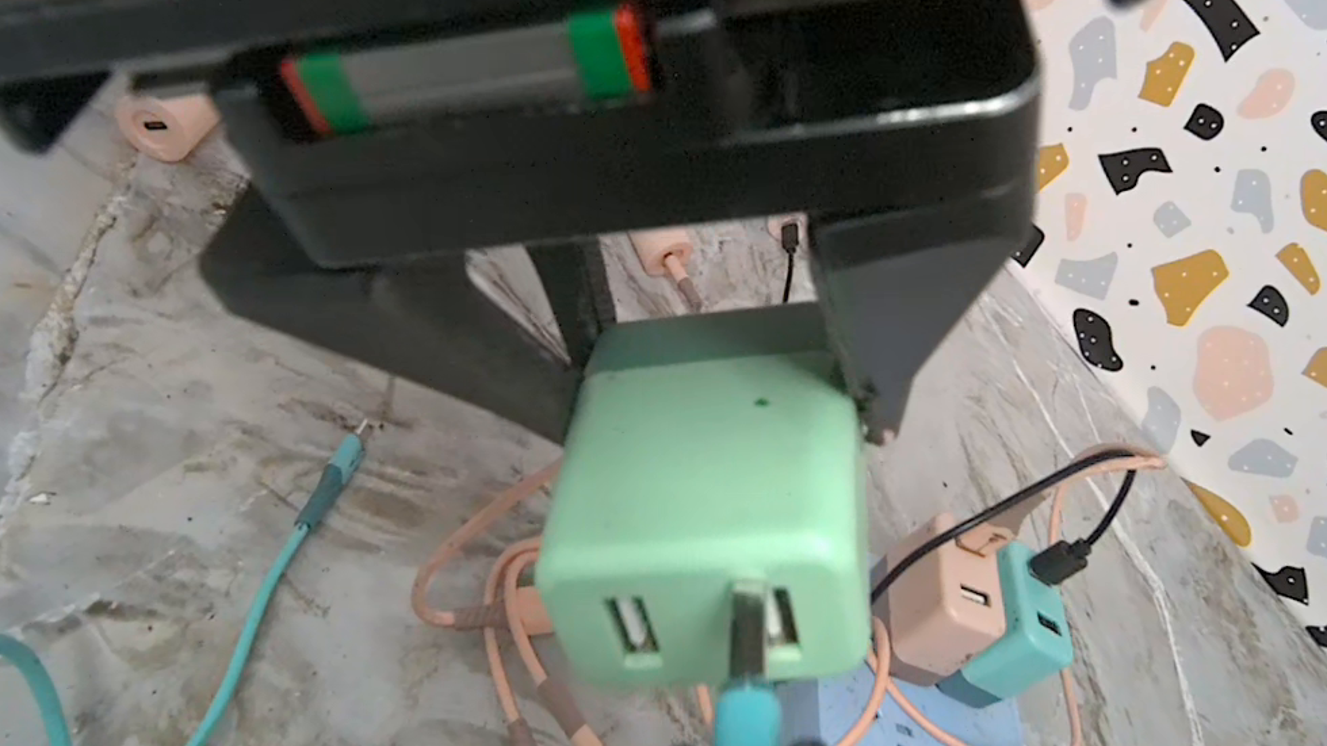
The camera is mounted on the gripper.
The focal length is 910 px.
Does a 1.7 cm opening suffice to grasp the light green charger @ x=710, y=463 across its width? no
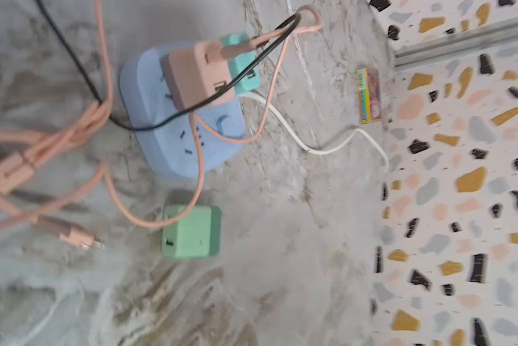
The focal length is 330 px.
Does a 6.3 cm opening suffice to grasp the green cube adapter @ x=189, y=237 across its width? yes
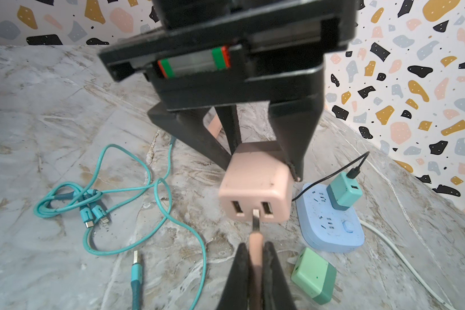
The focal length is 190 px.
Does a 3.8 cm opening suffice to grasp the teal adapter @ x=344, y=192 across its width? no
